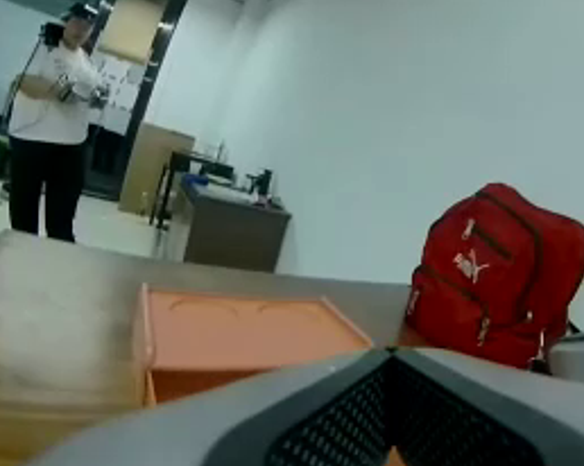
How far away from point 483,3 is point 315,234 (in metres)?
1.134

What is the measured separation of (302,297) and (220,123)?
3.074 metres

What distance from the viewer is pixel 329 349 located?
36.8 cm

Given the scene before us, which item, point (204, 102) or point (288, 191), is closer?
point (288, 191)

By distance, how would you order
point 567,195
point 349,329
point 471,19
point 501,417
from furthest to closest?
point 471,19 > point 567,195 > point 349,329 > point 501,417

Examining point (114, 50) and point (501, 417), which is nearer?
point (501, 417)

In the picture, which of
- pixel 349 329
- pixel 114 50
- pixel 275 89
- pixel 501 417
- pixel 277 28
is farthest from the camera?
pixel 114 50

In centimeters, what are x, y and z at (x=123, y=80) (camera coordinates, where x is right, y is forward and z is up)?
(-194.5, 356.0, 162.8)

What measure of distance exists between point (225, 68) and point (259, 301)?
362.0cm

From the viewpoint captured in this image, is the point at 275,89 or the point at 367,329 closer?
the point at 367,329

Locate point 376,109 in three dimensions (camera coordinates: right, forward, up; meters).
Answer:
(0.327, 1.275, 0.495)

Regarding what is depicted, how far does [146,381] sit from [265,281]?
1.632ft

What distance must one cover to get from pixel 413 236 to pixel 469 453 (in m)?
1.007

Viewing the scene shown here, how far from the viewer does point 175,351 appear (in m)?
0.298

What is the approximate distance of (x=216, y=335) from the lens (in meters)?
0.344

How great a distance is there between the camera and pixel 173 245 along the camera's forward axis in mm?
1916

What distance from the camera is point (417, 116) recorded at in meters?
1.073

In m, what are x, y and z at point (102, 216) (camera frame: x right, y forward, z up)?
(-1.766, 3.143, 0.126)

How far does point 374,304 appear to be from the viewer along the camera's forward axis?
774mm

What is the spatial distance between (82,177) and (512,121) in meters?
2.212

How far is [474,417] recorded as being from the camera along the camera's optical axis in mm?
69

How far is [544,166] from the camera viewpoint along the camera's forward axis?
659mm

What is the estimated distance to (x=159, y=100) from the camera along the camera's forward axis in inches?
139.60
